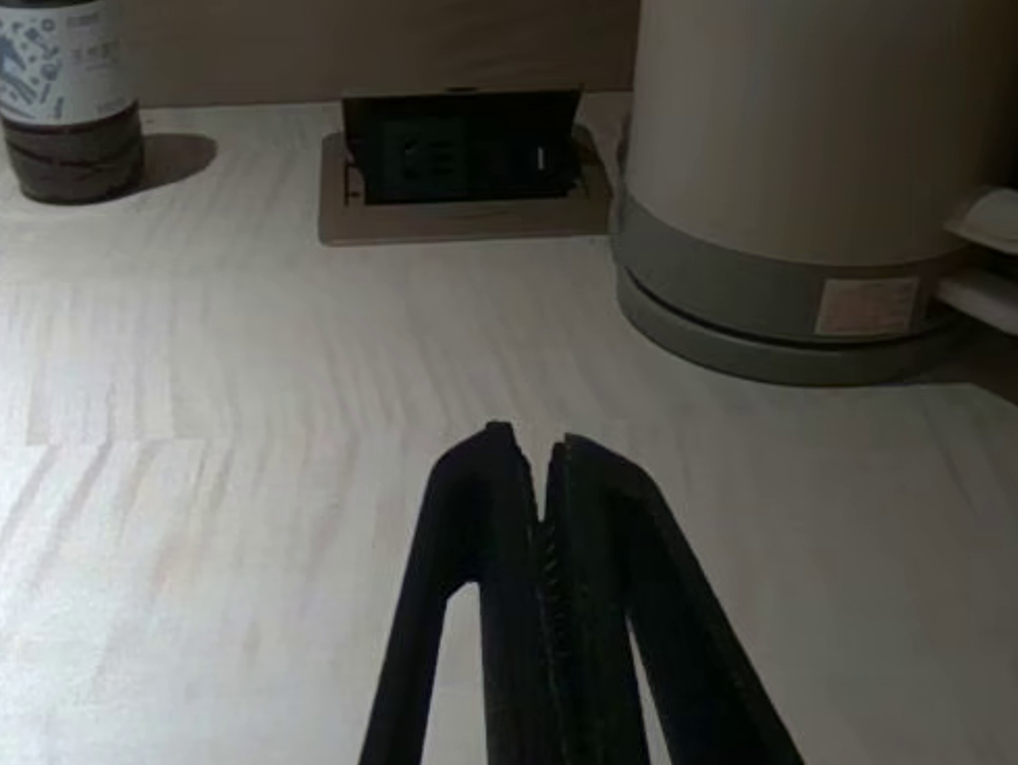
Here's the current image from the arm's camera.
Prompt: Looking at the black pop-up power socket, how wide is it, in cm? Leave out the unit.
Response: 5.4

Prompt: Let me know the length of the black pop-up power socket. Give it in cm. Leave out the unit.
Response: 10.9

